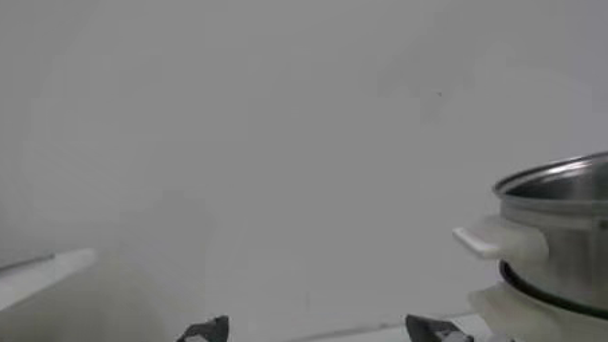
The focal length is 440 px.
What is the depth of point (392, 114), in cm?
61.9
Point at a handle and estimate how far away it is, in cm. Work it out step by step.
Location: (498, 239)
Endpoints: (454, 234), (545, 241)
Size in the image = sqrt((545 - 454)^2 + (241 - 234)^2) = 91 px
Physical size: about 7.0 cm
Depth = focal length * physical size / size in the image = 440 * 7.0 / 91 = 33.8 cm
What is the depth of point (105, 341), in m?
0.707
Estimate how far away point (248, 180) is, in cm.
64.7
